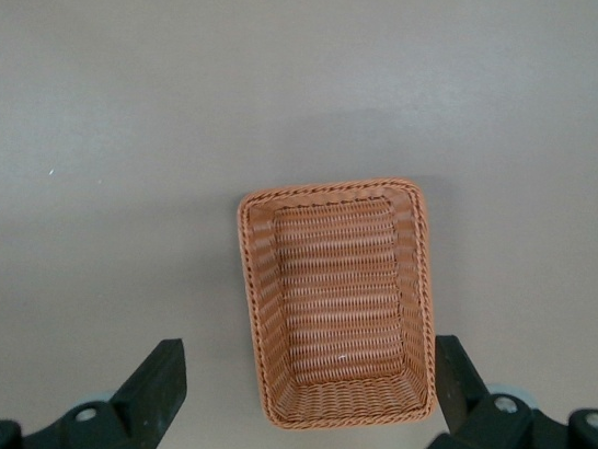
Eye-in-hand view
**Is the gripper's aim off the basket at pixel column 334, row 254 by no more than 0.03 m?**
No.

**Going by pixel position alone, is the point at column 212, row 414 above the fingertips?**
No.

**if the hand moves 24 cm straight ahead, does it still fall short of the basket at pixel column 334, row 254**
Yes.

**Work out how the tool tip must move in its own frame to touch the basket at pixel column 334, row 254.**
Right: 0.009 m, down: 0.084 m, forward: 0.440 m.

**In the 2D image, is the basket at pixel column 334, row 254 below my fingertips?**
No.

